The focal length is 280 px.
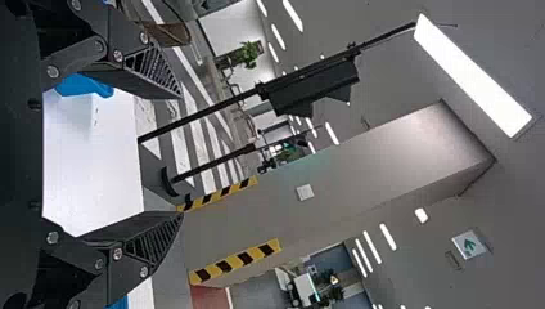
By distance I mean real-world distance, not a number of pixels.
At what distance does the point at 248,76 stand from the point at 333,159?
6.771 meters

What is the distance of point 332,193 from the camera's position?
2.374 meters

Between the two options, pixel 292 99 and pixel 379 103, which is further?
pixel 379 103

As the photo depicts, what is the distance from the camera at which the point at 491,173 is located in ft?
7.657

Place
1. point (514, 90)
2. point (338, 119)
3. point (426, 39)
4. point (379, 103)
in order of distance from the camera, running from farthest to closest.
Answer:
1. point (338, 119)
2. point (379, 103)
3. point (426, 39)
4. point (514, 90)

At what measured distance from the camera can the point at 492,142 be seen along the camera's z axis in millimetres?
2195

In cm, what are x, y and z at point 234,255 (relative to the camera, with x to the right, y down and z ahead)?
(-34.6, 84.0, 228.6)

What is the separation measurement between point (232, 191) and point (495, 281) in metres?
2.886

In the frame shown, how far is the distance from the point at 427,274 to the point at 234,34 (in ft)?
25.508

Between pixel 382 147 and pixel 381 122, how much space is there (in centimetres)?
180.2

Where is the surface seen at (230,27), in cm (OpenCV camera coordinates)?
(-138.2, -376.4, 834.2)

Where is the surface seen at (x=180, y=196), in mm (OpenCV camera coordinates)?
(-973, 436, 2819)

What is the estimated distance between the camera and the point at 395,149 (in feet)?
8.031

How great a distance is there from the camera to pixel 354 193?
7.659ft

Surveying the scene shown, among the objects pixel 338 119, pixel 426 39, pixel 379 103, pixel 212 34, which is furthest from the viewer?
pixel 212 34

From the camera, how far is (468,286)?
11.401ft

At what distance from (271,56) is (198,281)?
761.1 cm

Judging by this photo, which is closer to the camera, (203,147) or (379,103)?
(379,103)

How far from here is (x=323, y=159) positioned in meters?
2.556

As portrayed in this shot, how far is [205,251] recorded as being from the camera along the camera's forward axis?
235.1 cm

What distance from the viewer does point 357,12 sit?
3732mm

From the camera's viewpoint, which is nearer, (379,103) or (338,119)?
(379,103)

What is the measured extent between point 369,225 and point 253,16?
7.583m
